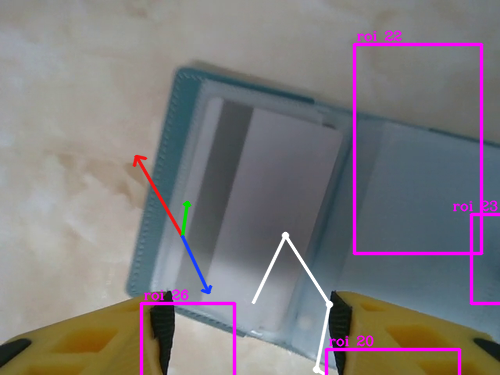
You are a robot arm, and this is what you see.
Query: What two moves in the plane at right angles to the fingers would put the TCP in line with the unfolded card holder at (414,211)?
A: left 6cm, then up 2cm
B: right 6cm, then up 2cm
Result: B: right 6cm, then up 2cm
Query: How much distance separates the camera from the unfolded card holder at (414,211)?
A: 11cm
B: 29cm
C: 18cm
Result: A: 11cm
